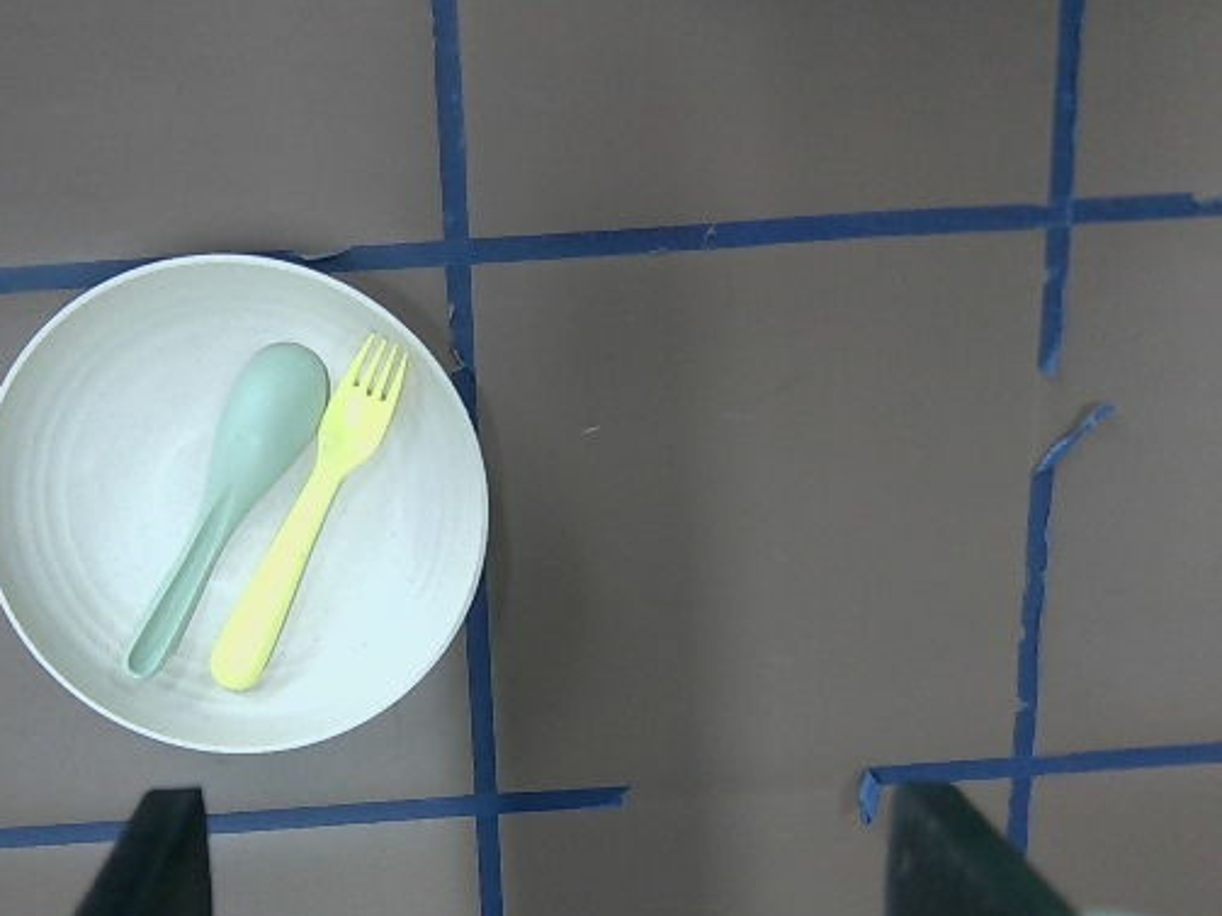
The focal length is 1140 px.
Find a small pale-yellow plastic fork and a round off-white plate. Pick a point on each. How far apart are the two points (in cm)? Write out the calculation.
Small pale-yellow plastic fork: pixel (360, 409), depth ≈ 45.3 cm
Round off-white plate: pixel (91, 475), depth ≈ 46.3 cm
Gap across the image ≈ 11.4 cm
Depth gap = 46.3 - 45.3 = 1.0 cm
Total distance = √(gap across the image² + depth gap²) = √(11.4² + 1.0²) = 11.4 cm
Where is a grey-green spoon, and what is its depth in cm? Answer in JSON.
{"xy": [268, 421], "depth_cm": 44.9}
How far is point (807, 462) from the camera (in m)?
0.471
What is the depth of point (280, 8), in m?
0.426
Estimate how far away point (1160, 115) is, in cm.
44.2
